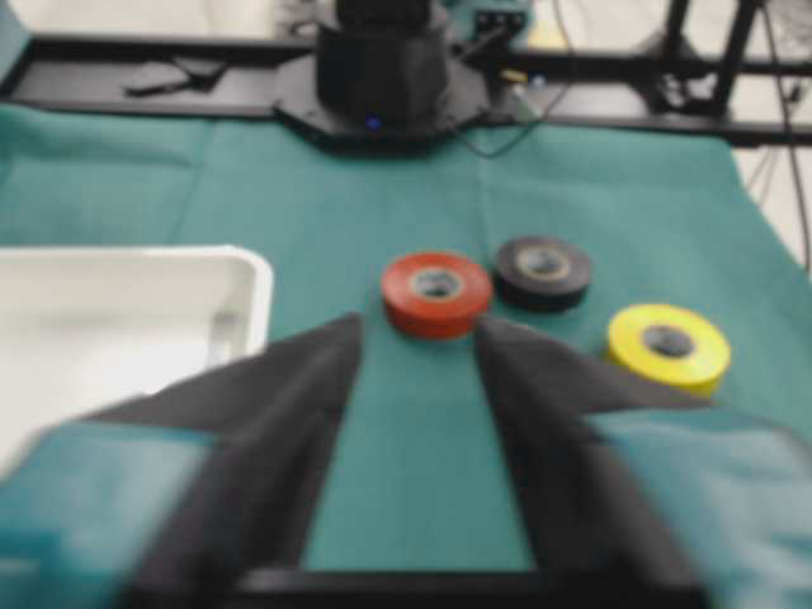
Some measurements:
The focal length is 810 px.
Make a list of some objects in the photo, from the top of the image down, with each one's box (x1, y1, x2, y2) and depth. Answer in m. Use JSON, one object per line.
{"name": "black tape roll", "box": [495, 237, 591, 312], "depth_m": 0.556}
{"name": "white plastic tray", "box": [0, 247, 273, 478], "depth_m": 0.505}
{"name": "red tape roll", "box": [382, 252, 492, 340], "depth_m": 0.539}

